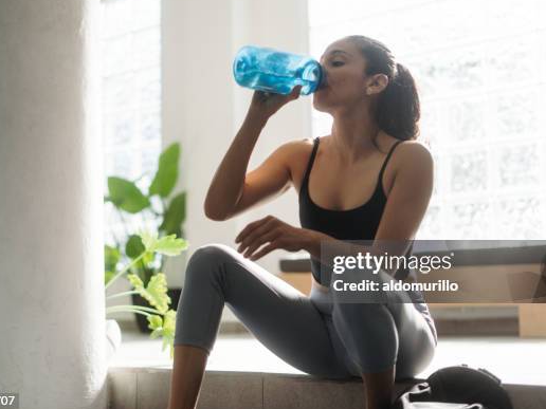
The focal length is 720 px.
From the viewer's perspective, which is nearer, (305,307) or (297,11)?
(305,307)

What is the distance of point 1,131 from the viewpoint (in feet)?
6.30

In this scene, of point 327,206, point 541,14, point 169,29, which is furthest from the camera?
point 169,29

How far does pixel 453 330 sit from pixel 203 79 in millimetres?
2070

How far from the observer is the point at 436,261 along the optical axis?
117 inches

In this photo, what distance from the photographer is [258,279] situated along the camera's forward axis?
5.39 feet

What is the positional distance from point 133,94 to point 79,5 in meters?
3.17

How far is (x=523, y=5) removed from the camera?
12.5 feet

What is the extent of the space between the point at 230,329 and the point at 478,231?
58.0 inches

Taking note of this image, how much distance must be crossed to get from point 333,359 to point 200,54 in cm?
304

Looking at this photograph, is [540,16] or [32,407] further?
[540,16]

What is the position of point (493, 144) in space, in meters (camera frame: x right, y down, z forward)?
(1.19, -0.33, 3.88)

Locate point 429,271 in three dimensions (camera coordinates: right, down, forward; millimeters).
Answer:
(519, 222, 2388)

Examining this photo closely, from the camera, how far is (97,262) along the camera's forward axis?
2.03m

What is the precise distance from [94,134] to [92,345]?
1.95 ft

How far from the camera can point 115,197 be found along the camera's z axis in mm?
4419

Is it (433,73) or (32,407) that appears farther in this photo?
(433,73)

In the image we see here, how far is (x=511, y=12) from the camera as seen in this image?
384cm

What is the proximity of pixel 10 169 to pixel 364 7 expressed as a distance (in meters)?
2.94

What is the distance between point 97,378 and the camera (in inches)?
79.8

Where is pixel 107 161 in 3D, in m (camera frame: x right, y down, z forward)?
(-1.21, -0.32, 5.23)

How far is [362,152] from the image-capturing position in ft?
5.72

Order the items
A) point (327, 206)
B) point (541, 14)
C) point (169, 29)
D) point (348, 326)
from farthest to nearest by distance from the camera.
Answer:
point (169, 29)
point (541, 14)
point (327, 206)
point (348, 326)
